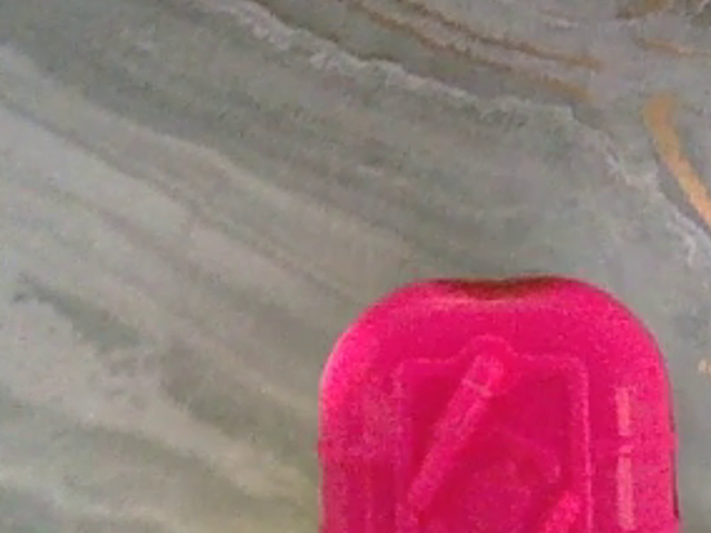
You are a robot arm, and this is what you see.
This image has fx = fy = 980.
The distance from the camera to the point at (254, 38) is 4.2 in.
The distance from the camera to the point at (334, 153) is 4.2 in.
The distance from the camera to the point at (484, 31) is 4.1 in.
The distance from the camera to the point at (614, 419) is 2.5 in.
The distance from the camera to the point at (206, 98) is 4.2 in.
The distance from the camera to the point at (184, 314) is 4.3 in.
